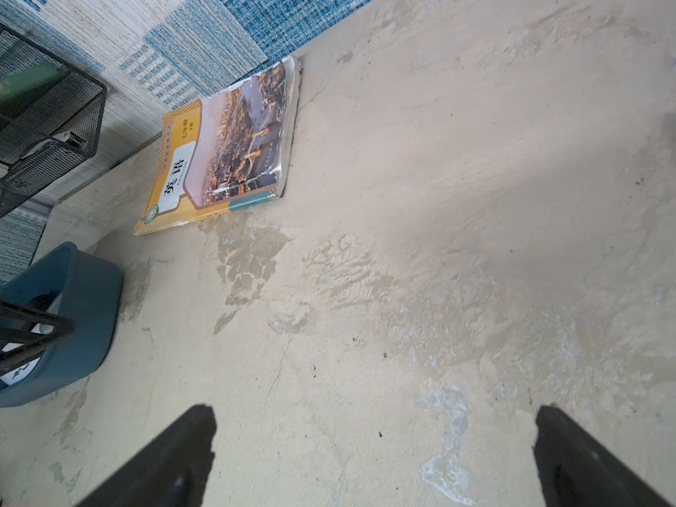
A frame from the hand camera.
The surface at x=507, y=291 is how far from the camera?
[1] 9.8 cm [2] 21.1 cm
[2]
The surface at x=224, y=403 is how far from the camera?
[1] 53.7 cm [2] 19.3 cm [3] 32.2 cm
[3]
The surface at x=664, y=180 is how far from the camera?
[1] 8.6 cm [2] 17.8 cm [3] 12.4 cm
[2]
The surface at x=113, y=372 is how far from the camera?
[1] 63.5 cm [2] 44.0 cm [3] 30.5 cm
[2]
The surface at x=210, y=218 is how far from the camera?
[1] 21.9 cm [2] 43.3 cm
[2]
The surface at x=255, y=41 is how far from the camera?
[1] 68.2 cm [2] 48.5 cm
[2]
